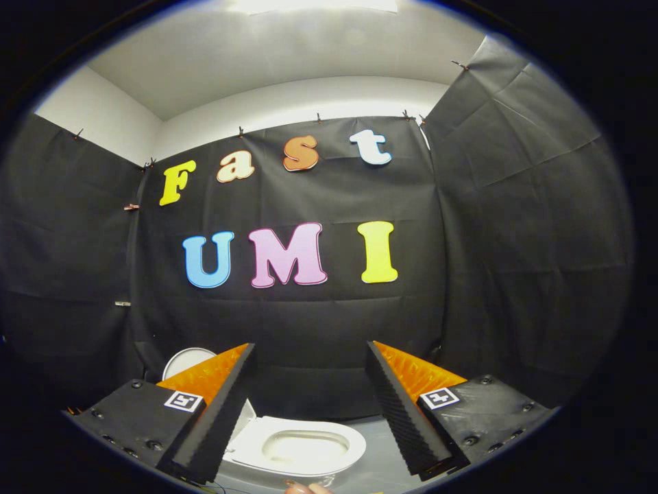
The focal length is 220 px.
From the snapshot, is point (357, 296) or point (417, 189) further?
point (417, 189)

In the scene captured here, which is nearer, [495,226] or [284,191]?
[495,226]

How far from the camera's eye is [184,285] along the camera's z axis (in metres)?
0.971

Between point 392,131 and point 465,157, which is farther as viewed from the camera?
point 392,131

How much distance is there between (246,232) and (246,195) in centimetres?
23.7

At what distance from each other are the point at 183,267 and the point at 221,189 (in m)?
0.528

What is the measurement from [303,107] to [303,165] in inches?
29.05

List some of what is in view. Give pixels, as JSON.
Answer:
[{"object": "toilet lid", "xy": [185, 361]}, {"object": "white toilet", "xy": [300, 448]}]

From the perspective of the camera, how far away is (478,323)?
70.7 centimetres

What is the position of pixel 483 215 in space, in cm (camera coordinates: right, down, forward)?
(62.2, -15.0, 74.1)

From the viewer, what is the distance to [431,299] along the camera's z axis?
0.893 m

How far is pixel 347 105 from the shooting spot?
1329 millimetres

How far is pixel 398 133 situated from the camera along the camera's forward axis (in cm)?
114.3

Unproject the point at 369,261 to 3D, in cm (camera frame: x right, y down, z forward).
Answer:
(17.4, 6.7, 94.2)

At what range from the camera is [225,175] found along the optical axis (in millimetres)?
1124

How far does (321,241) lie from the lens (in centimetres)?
97.5

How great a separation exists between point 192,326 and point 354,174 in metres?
1.211

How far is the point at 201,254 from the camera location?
0.997 meters
